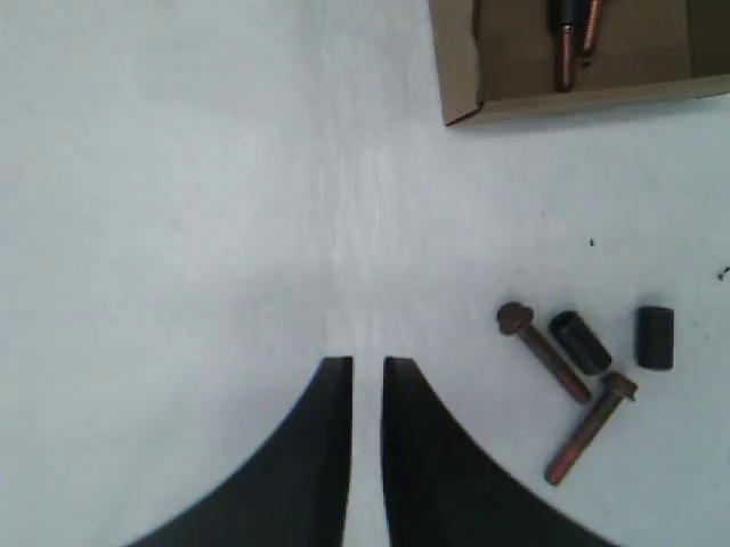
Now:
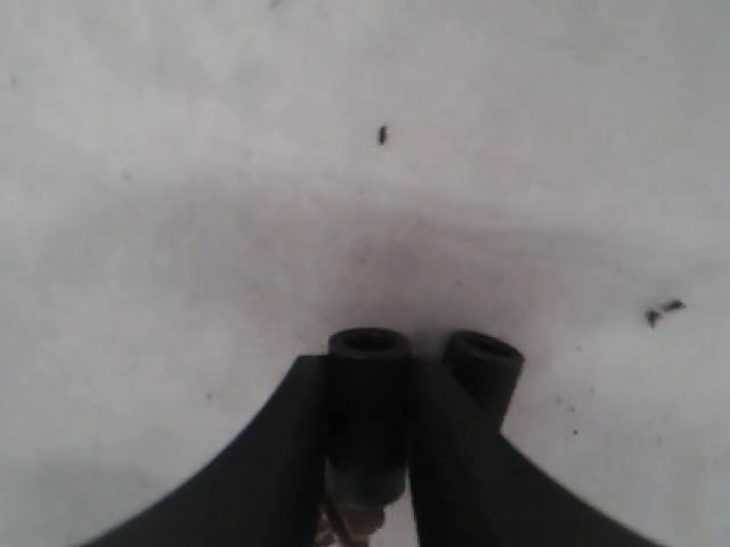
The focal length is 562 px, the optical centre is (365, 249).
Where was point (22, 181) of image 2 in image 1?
[482, 341]
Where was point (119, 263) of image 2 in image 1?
[520, 358]
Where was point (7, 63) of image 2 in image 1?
[468, 303]
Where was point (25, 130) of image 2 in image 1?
[479, 323]
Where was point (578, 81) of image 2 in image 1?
[657, 218]
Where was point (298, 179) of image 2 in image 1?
[569, 301]
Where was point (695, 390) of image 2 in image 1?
out of view
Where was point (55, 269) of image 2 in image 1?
[500, 369]
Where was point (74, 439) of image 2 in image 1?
[526, 433]
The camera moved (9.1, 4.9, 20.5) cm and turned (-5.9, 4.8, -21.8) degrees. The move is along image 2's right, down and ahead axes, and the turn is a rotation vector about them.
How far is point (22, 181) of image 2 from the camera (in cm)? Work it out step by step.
Match in image 1: (482, 341)
Lens distortion: small
Without the rotation = (482, 341) rotated by (5.9, -4.8, 21.8) degrees = (403, 310)
Disparity in x = 403 - 22 = 381 px
Pixels from centre = 403 - 365 = 38 px
Depth = (focal length × move right - pixels from centre × move ahead) / disparity = (562 × 9.1 - 38 × 20.5) / 381 = (5114.2 - 779) / 381 = 4335.2 / 381 = 11.4 cm
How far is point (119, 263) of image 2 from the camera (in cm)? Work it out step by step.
Match in image 1: (520, 358)
Lens distortion: small
Without the rotation = (520, 358) rotated by (5.9, -4.8, 21.8) degrees = (430, 338)
Disparity in x = 430 - 119 = 311 px
Pixels from centre = 430 - 365 = 65 px
Depth = (focal length × move right - pixels from centre × move ahead) / disparity = (562 × 9.1 - 65 × 20.5) / 311 = (5114.2 - 1332.5) / 311 = 3781.7 / 311 = 12.2 cm
